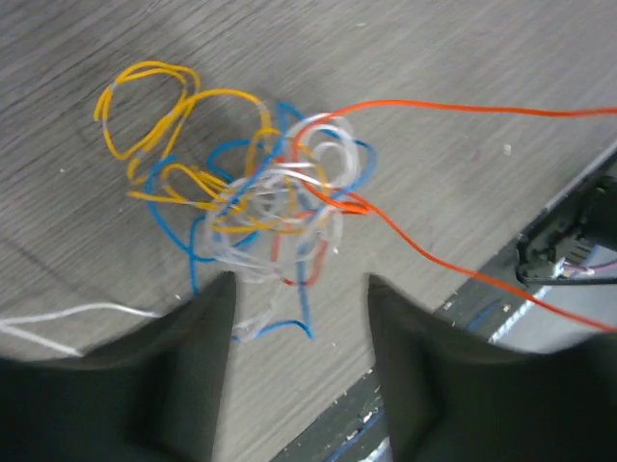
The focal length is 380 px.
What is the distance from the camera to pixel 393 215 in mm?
245

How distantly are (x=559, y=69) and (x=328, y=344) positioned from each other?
0.26 metres

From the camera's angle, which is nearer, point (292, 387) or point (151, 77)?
point (151, 77)

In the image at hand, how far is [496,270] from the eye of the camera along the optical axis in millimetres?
349

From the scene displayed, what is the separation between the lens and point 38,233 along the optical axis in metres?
0.14

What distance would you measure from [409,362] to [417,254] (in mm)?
196

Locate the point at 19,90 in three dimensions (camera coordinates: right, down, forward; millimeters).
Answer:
(-97, -48, 125)

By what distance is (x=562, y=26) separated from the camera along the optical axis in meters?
0.26

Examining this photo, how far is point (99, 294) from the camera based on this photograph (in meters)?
0.17

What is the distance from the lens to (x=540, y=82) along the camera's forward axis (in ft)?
0.88

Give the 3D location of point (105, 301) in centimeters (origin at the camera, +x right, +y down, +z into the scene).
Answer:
(-9.2, 3.1, 17.0)

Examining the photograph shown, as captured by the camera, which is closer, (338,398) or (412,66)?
(412,66)

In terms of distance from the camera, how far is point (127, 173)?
0.15 meters

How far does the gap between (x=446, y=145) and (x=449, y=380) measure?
0.21 meters

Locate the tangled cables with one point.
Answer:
(275, 197)

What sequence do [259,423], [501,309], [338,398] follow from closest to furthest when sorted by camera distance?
[259,423] < [338,398] < [501,309]

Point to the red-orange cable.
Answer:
(463, 108)

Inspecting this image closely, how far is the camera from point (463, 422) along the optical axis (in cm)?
6.1

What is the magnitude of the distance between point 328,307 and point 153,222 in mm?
127
